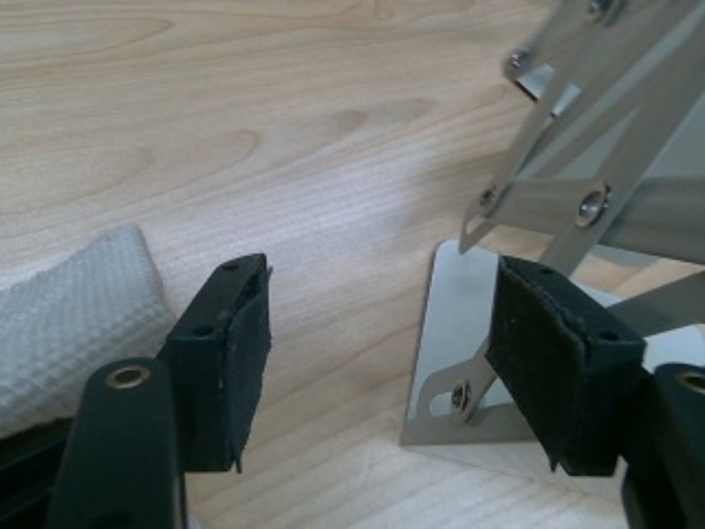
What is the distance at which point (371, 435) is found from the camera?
16.5cm

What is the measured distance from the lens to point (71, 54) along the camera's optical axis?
0.18 meters

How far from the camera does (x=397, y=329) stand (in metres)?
0.18

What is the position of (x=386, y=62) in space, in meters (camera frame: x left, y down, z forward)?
(-0.016, -0.096, 0.229)

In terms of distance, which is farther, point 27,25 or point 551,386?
point 27,25

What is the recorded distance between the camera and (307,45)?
0.22 m

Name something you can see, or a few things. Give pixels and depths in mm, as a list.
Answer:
- grey cloth (9, 340): 86 mm

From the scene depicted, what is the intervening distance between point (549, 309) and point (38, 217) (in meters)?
0.16

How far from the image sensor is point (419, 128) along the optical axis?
8.67 inches

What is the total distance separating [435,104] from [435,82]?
0.044ft

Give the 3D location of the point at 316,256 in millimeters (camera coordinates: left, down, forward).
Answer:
(14, -3, 183)

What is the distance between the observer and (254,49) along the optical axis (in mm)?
210

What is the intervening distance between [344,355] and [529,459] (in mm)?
79

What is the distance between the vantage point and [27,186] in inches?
6.34

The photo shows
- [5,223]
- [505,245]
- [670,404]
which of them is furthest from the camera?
[505,245]

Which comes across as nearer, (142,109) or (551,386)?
(551,386)

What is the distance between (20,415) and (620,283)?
0.749 ft

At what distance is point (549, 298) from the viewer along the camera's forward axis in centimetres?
8.5
